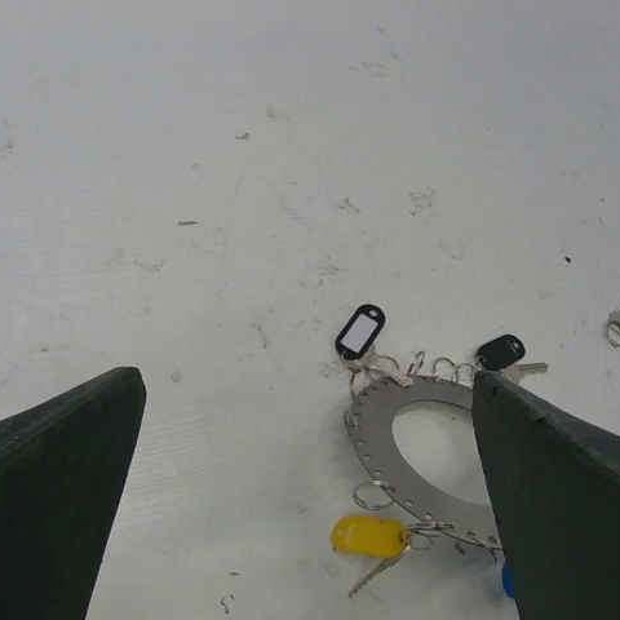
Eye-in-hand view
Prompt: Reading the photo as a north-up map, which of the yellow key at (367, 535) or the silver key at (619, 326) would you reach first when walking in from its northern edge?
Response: the silver key

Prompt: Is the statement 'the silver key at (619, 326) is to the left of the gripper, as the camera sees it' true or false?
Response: false

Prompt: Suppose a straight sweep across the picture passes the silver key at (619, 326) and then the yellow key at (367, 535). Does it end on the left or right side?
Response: left

